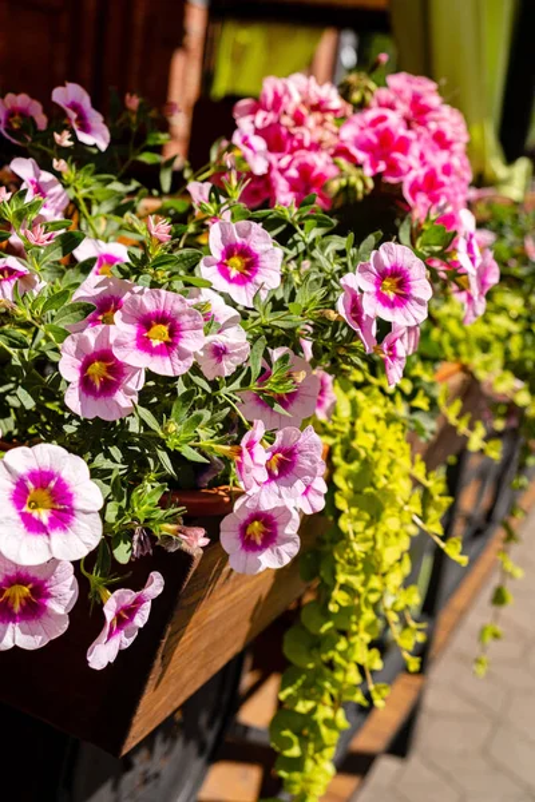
<question>What's the range from the camera to the point at (360,135)? Measure in centimeters. Use a full sentence.</question>
<answer>The z-distance from the camera to the point at (360,135) is 73.1 centimetres.</answer>
<question>Figure out whether the pink and white petunia flower at (123,620) or the cluster of pink flowers at (364,139) is nearer the camera. Use a full sentence.</question>
<answer>Weighing the cluster of pink flowers at (364,139) against the pink and white petunia flower at (123,620) for camera distance, the nearer is the pink and white petunia flower.</answer>
<question>is the point at (131,344) more distant from the lens than the point at (359,427)</question>
<answer>no</answer>
<question>what depth is the point at (30,480) at
Measure in centimeters. Use a full sentence.</question>
<answer>The z-distance from the camera to the point at (30,480) is 47.5 centimetres.</answer>
